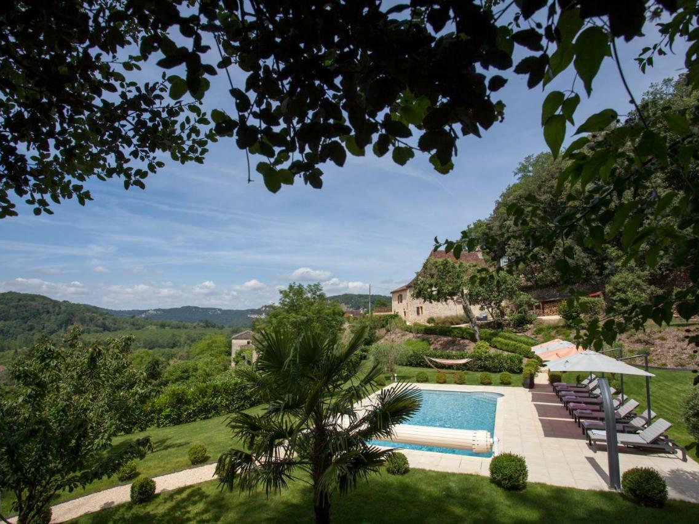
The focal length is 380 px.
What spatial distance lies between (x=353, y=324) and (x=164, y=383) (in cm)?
1619

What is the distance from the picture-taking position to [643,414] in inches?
430

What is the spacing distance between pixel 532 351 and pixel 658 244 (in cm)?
1700

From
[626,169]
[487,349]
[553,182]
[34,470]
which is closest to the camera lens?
[626,169]

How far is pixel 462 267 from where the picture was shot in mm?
24801

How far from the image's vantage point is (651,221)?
2253 mm

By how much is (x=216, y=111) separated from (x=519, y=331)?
29022mm

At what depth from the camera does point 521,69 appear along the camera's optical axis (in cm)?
109

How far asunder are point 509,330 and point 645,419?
17544mm

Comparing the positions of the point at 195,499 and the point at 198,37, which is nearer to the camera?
the point at 198,37

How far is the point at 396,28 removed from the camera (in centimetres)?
128

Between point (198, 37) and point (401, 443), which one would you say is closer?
point (198, 37)

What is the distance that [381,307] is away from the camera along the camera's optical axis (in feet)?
186

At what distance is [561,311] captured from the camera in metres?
24.7

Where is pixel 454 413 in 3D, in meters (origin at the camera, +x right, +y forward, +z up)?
(3.97, 14.36, -5.74)

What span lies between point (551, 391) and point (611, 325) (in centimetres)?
1535

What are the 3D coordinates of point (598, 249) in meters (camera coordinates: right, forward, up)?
(1.51, 2.30, 0.08)

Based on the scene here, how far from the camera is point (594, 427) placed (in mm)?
9456

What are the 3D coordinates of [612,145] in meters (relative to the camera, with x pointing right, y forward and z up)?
(0.84, 1.22, 0.37)

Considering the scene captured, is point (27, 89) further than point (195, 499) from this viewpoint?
No

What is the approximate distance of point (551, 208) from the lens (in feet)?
8.61

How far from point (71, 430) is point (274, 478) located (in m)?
2.48

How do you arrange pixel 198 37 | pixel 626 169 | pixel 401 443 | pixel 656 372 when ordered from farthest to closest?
pixel 656 372
pixel 401 443
pixel 626 169
pixel 198 37
